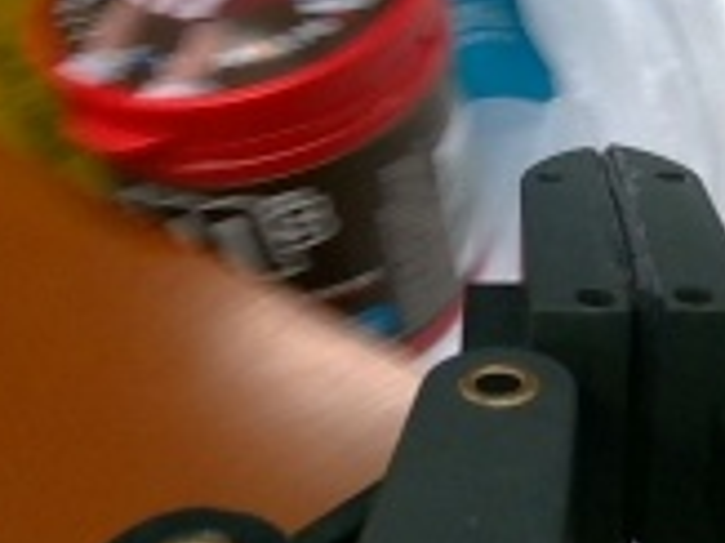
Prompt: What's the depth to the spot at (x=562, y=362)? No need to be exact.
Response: 8 cm

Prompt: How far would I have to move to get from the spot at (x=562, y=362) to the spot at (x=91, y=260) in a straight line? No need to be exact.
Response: 9 cm

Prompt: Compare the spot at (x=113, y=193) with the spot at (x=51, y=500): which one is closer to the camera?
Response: the spot at (x=51, y=500)

